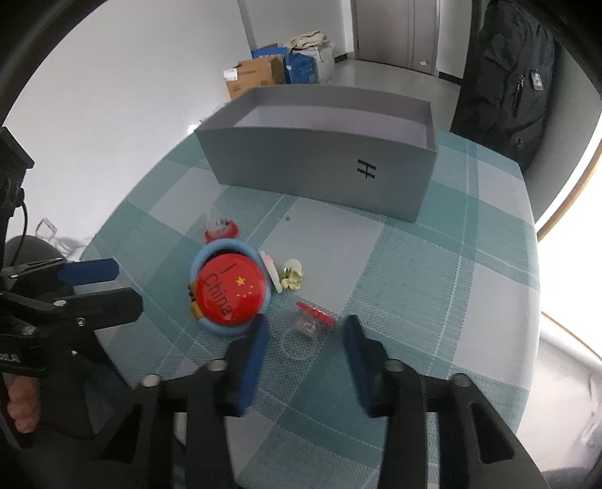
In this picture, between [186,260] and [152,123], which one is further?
[152,123]

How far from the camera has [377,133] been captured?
192 mm

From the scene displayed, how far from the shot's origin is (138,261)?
6.64 inches

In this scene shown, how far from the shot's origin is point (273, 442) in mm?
96

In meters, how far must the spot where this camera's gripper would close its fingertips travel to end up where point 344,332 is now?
0.023

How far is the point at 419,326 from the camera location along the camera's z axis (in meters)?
0.119

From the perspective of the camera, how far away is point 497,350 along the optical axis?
10.1 centimetres

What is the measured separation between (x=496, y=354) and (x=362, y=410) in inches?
3.57

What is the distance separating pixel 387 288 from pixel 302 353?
0.063 metres

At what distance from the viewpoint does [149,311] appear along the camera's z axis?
0.470 feet

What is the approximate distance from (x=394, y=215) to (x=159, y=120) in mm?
1092

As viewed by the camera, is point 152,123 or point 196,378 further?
point 152,123

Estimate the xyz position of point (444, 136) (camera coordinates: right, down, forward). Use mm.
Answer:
(166, -151, 214)

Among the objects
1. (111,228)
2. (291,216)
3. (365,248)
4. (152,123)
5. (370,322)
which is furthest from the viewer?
(152,123)

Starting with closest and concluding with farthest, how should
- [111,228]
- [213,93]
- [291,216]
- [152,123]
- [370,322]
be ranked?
[370,322], [291,216], [111,228], [152,123], [213,93]

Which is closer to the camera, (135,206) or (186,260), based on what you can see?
(186,260)

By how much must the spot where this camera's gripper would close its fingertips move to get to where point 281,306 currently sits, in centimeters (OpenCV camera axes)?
(-1.6, -1.0, 0.8)

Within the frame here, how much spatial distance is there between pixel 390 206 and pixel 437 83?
7.134 feet

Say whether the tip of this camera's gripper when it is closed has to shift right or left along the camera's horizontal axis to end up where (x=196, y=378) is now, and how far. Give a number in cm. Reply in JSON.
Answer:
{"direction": "left", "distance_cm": 3.9}

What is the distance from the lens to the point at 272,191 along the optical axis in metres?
0.187

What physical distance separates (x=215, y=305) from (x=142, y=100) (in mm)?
1060

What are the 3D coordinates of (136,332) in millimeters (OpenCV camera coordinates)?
(-129, 54, 135)

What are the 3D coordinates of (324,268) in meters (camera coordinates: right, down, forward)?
(0.011, 0.005, 0.147)

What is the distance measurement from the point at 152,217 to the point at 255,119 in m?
0.150

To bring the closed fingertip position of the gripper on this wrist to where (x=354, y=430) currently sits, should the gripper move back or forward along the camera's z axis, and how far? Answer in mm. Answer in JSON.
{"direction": "back", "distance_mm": 34}

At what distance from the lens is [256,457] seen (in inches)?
3.57

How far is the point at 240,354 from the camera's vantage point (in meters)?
0.083
